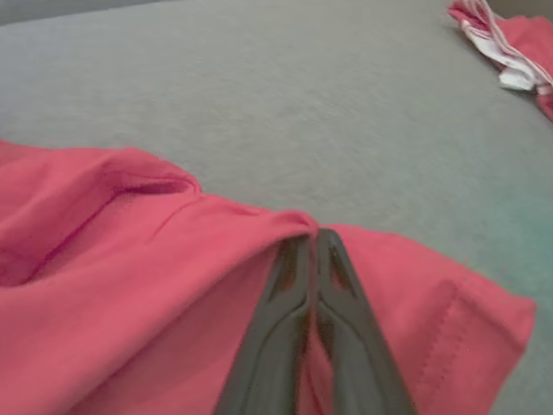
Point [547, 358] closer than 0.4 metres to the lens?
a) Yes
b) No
a)
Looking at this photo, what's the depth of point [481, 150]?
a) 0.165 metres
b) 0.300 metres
b)
